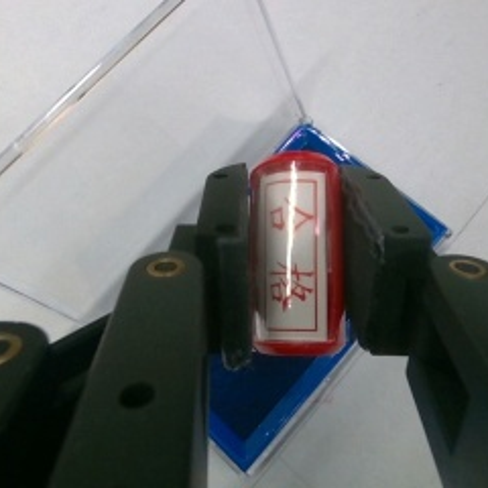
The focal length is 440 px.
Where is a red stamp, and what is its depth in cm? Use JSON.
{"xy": [295, 267], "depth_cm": 10.1}
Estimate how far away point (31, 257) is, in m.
0.217
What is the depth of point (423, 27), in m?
0.234
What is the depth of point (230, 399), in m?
0.181
